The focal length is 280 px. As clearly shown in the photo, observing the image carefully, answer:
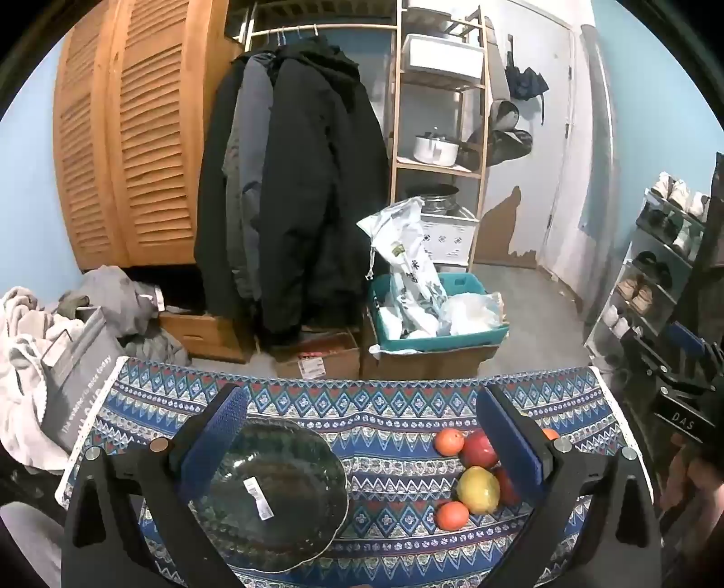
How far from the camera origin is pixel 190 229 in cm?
66.7

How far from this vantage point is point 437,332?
70.1 centimetres

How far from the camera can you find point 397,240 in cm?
62.5

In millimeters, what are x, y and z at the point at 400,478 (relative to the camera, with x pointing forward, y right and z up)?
(349, 59, -256)

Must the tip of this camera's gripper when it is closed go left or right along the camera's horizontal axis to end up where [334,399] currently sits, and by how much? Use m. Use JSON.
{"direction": "left", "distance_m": 0.045}

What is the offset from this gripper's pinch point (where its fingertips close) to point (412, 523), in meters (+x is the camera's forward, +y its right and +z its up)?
(0.160, 0.073, -0.267)

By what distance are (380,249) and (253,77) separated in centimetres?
53.4

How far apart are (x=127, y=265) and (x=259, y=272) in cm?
58.8

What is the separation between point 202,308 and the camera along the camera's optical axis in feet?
2.925

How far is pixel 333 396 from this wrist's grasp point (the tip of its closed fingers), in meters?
0.365

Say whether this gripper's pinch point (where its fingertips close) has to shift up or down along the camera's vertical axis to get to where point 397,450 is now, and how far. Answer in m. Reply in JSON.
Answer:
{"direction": "down", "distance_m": 0.192}

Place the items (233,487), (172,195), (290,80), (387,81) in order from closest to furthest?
(233,487), (290,80), (172,195), (387,81)

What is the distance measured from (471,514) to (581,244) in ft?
6.013

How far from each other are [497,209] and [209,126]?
5.459ft

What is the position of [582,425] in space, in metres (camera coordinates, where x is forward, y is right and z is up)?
(0.397, 0.463, -0.251)

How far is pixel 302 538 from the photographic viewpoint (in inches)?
10.77

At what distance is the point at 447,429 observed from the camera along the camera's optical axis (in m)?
0.391

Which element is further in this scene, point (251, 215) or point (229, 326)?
point (229, 326)

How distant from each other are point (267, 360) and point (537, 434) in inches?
40.48

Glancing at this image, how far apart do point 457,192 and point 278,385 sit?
844 mm

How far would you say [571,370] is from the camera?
49.3 cm

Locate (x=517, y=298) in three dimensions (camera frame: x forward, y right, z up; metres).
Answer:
(1.465, 0.941, 0.037)

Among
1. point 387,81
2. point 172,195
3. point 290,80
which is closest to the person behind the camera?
point 290,80

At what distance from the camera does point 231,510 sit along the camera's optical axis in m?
0.294

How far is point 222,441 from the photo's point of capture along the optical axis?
0.084 meters

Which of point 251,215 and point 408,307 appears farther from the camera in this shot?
point 408,307
